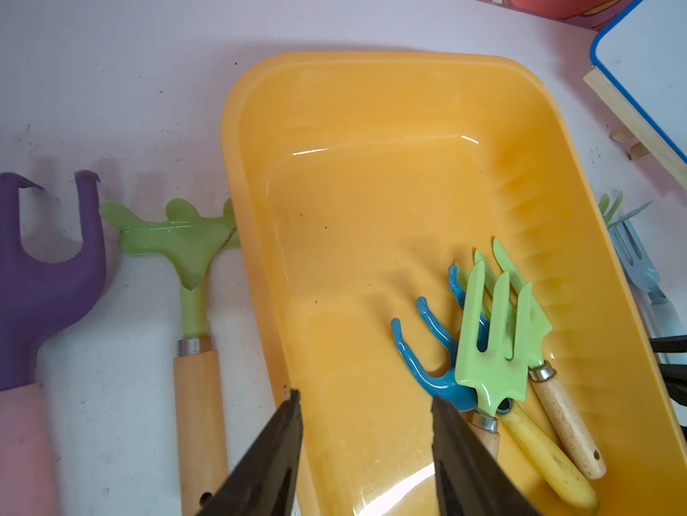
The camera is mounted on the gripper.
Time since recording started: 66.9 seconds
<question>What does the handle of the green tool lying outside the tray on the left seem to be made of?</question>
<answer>It seems to be made of wood, with a metal collar at the top.</answer>
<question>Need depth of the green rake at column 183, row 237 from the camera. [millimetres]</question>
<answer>183</answer>
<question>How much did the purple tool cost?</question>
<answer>The photo can't tell me that.</answer>
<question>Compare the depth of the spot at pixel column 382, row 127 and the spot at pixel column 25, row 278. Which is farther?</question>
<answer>spot at pixel column 382, row 127</answer>
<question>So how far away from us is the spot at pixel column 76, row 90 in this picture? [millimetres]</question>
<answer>193</answer>
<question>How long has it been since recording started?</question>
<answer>66.9 seconds</answer>
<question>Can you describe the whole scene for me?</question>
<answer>A yellow-orange tray sits on a pale surface with a few small green and blue hand tools inside it. More tools lie outside the tray, including a purple one and a green one on the left. Dark gripper fingers show at the bottom edge.</answer>
